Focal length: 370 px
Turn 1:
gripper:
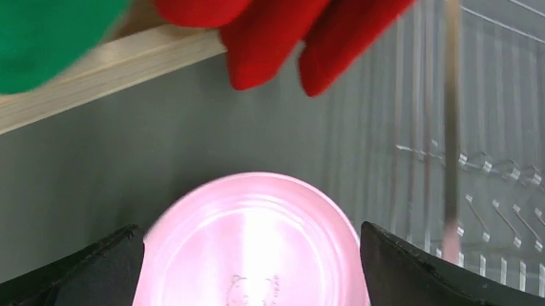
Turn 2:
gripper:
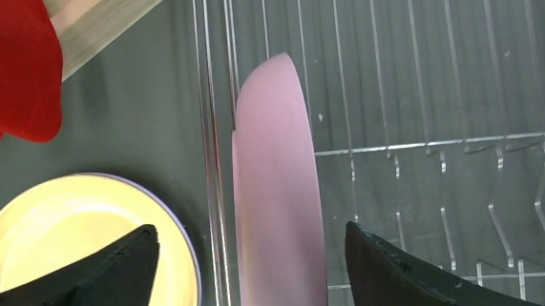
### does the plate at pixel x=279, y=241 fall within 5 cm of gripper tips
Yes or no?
yes

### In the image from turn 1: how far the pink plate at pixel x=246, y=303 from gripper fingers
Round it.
The fingertips are 17 cm from the pink plate at pixel x=246, y=303.

